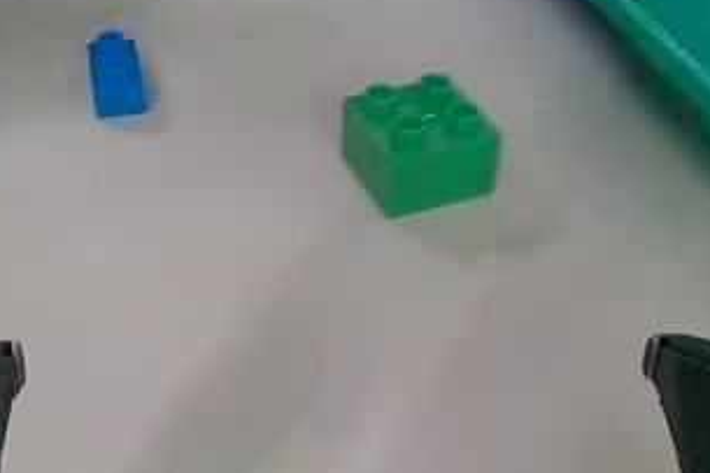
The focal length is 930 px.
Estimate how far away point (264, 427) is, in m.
0.19
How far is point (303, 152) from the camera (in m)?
0.27
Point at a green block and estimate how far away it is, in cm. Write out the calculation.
Pixel: (424, 145)
Endpoints: (346, 161), (495, 125)
Size in pixels = √((495 − 346)² + (161 − 125)²) = 153 px
Physical size ≈ 4.1 cm
Distance = focal length × physical size ÷ size in pixels = 930 × 4.1 ÷ 153 = 24.9 cm
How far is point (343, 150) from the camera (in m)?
0.26
